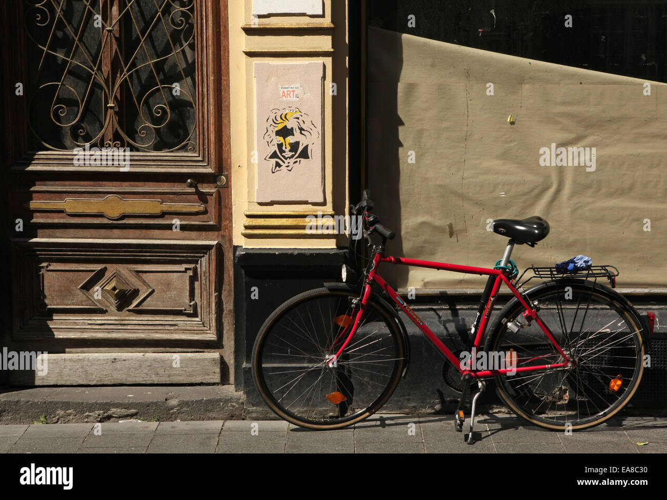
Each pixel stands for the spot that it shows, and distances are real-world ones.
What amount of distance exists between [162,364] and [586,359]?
106 inches

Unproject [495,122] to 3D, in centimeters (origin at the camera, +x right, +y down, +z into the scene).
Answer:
(104, -83, 488)

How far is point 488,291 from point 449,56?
60.9 inches

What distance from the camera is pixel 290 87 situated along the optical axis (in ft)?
15.0

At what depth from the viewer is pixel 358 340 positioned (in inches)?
183

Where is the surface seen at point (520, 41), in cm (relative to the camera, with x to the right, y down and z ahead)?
(120, -134, 485)

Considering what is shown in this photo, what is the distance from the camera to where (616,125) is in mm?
4894

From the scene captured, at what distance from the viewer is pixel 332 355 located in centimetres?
441

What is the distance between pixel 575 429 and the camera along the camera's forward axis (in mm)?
4523

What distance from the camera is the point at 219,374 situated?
4.97 metres

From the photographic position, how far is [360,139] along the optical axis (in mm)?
4832

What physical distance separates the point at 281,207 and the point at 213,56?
1045 mm

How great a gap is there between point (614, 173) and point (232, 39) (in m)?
2.59

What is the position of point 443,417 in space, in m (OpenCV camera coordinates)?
(0.70, 1.06, 4.78)

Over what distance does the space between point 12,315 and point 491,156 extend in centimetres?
329

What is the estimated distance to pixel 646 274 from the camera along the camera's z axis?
4984 millimetres

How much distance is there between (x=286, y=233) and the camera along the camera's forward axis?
4.67 meters

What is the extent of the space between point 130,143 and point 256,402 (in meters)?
1.85
